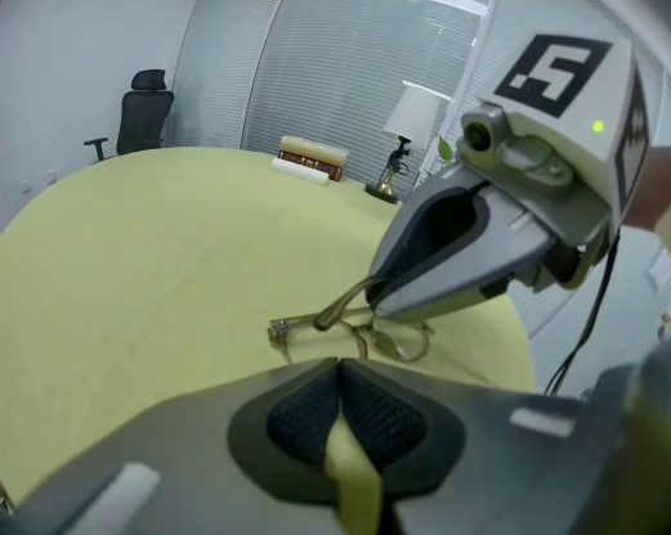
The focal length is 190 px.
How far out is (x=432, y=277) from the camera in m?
0.099

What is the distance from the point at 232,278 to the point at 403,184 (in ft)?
2.881

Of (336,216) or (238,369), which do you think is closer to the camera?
(238,369)

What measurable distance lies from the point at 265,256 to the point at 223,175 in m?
0.294

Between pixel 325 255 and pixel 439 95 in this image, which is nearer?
pixel 325 255

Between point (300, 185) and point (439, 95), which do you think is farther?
point (439, 95)

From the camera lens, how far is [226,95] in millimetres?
902

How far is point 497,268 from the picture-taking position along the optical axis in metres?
0.072

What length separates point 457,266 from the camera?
89mm

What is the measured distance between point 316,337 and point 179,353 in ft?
0.293

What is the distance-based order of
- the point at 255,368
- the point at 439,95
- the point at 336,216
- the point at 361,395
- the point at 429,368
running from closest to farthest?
1. the point at 361,395
2. the point at 255,368
3. the point at 429,368
4. the point at 336,216
5. the point at 439,95

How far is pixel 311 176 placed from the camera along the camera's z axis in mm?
493

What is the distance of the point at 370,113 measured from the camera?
731 millimetres

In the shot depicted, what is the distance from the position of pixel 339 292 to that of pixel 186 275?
13.5 cm

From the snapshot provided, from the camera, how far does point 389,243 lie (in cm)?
13.3

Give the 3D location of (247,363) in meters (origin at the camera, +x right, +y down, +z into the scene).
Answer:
(-0.052, 0.058, 0.105)

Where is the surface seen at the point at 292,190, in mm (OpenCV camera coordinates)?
(-90, -162, 388)

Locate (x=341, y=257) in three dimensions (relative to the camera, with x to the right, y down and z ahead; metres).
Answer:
(0.008, -0.012, 0.232)

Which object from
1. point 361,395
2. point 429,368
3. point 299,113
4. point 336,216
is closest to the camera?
point 361,395

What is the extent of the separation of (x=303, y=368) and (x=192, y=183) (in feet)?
1.177

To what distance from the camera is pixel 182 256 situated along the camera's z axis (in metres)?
0.149

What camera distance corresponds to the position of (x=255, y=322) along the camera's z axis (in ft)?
0.423

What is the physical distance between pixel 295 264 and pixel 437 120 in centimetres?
90.4
